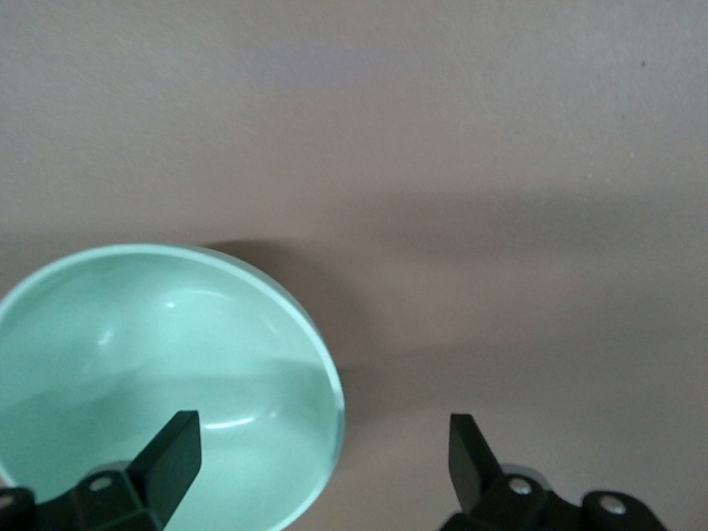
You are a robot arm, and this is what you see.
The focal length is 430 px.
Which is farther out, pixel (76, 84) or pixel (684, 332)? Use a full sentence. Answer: Measured from the camera, the farther of pixel (76, 84) and pixel (684, 332) is pixel (684, 332).
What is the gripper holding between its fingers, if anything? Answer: Nothing between its fingers.
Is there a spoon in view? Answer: No, there is no spoon in view.
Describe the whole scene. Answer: A shiny mint-green bowl sits at the lower left on a plain, greyish-beige surface, partly cut off by the edge of the photo. Two black gripper fingers with visible screws reach in from the bottom, the left one overlapping the view of the bowl. Soft shadows fall across the otherwise bare surface.
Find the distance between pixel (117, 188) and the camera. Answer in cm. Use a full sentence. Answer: The range from the camera to pixel (117, 188) is 18.7 cm.
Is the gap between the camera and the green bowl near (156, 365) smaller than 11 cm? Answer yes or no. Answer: No.
